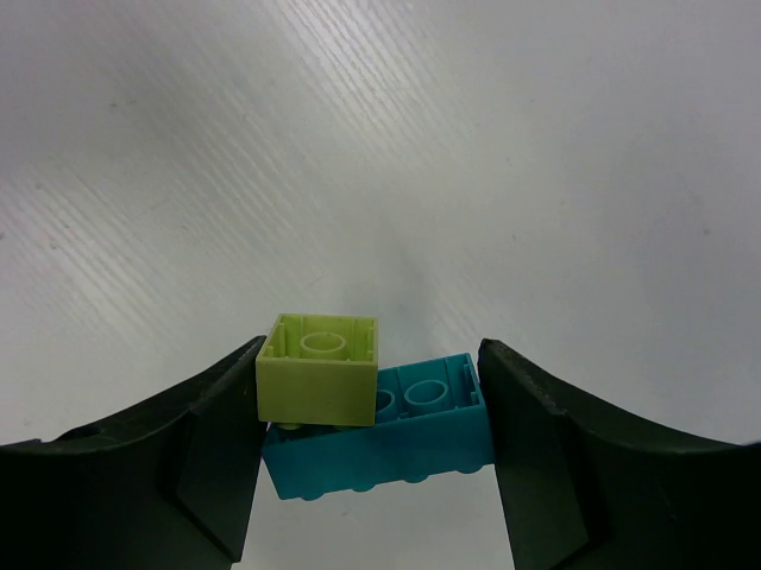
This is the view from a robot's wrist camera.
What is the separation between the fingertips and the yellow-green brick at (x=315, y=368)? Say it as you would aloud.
Thirty-one millimetres
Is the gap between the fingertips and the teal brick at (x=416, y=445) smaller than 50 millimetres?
Yes
